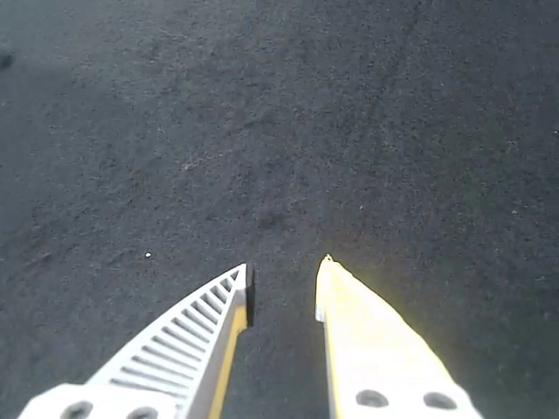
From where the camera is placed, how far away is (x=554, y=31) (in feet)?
0.782

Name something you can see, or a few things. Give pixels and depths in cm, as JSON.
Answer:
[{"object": "desk", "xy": [261, 131], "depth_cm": 21.5}]

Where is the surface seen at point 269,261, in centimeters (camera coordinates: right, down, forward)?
(0.0, 2.6, 18.2)

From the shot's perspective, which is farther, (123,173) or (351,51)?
(351,51)

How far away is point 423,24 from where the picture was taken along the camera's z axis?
244mm

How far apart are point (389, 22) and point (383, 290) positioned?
168mm

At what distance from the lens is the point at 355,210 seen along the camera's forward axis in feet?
0.627

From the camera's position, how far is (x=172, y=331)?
0.100 meters

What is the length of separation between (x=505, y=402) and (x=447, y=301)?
4.2 cm

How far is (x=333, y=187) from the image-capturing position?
7.78 inches

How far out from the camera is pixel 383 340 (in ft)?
0.305

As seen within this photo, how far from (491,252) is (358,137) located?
0.083 m

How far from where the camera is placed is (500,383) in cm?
15.6

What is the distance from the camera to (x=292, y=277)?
17.8cm

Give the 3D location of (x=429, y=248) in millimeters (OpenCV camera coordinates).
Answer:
(72, 20, 181)

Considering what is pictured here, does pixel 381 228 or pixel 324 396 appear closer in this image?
pixel 324 396

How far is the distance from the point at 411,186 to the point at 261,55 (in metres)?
0.118

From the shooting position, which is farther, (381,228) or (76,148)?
(76,148)
